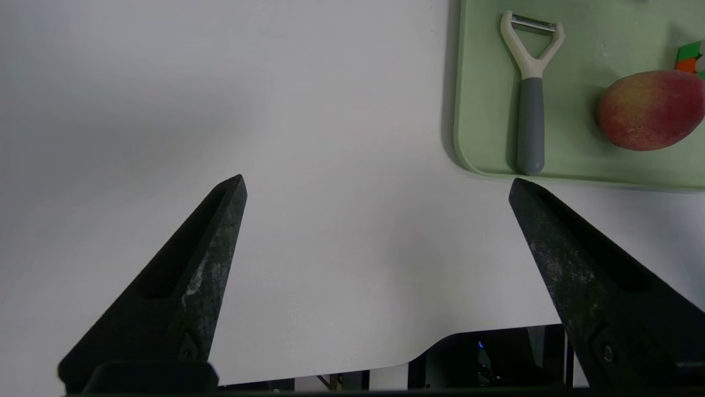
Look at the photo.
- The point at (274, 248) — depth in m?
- Roughly 0.265 meters
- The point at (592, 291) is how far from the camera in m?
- Roughly 0.082 meters
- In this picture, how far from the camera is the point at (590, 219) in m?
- Roughly 0.359 meters
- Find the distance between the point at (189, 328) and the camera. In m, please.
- Roughly 0.077 meters
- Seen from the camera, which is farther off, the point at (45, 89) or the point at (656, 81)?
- The point at (656, 81)
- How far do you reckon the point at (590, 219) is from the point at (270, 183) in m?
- Roughly 0.319 meters
